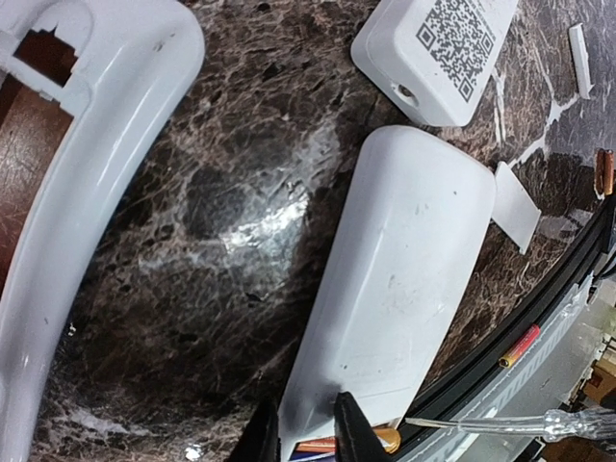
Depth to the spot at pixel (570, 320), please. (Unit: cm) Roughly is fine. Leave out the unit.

25

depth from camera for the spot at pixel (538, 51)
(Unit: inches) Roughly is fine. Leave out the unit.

5

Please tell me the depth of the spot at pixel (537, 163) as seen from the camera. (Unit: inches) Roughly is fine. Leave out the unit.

6

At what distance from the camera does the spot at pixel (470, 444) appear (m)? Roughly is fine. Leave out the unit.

0.21

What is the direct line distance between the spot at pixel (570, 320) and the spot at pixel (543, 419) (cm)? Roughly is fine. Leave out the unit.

25

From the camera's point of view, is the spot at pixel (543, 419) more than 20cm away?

No.

